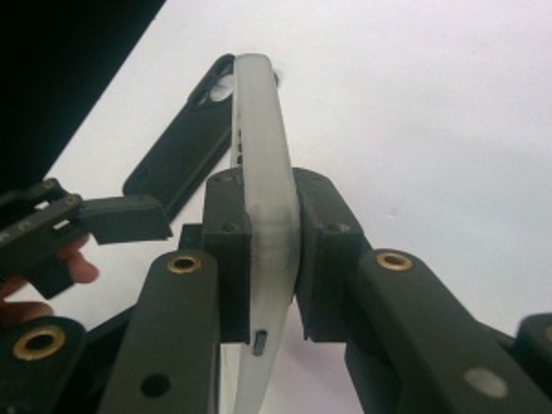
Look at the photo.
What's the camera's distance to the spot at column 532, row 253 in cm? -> 20.0
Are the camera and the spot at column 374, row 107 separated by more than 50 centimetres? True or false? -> False
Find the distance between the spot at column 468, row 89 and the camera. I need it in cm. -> 25.2
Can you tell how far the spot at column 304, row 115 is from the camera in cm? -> 30.7
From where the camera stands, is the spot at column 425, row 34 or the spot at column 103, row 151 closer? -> spot at column 425, row 34
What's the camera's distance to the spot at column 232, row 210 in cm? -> 8.6
